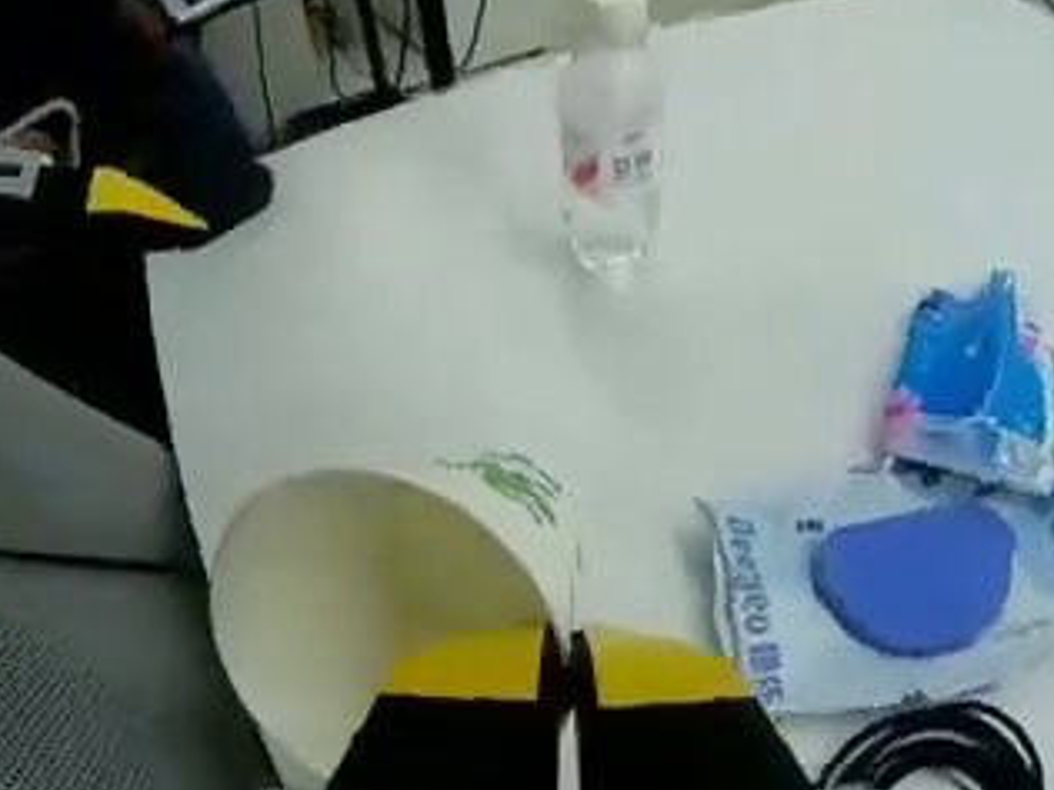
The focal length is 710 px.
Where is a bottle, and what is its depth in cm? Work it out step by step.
Pixel: (608, 101)
Endpoints: (562, 128), (662, 128)
Size in the image = 662 - 562 = 100 px
Actual size ≈ 5.4 cm
Depth = focal length × actual size / size in the image = 710 × 5.4 / 100 = 38.3 cm
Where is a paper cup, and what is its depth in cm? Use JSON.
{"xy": [341, 568], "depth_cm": 12.0}
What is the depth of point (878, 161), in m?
0.527
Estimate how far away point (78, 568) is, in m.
0.248
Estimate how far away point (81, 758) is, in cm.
18.1
